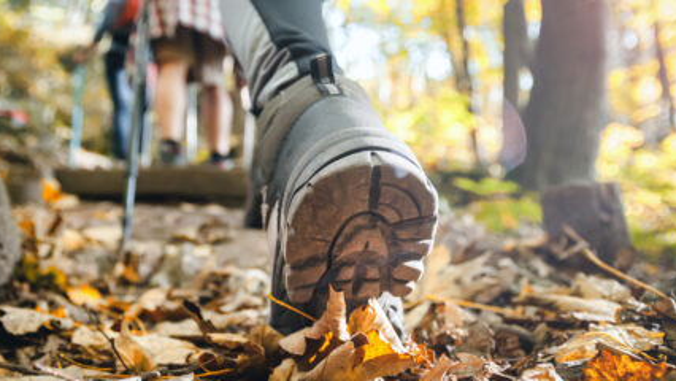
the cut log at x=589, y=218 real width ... 0.24 m
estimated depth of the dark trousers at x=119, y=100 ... 3.28 m
